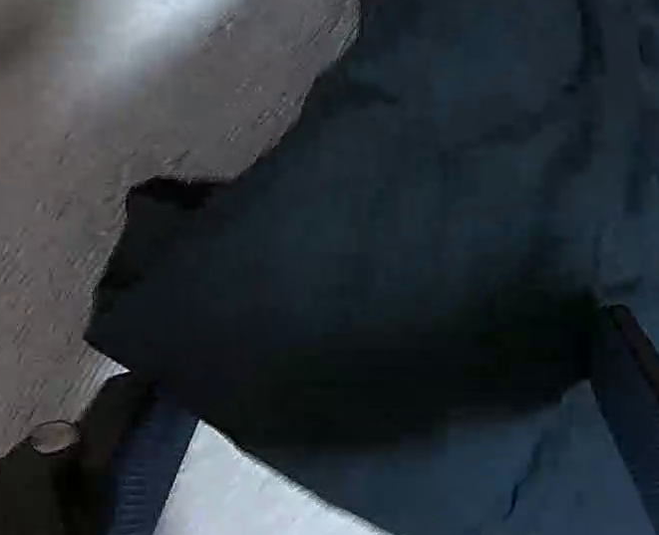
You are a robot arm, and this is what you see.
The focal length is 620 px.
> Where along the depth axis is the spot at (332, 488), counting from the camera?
10.1 centimetres
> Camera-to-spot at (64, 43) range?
13.0 centimetres
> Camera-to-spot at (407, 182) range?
11.1 centimetres
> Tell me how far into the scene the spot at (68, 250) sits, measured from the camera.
12.4 centimetres
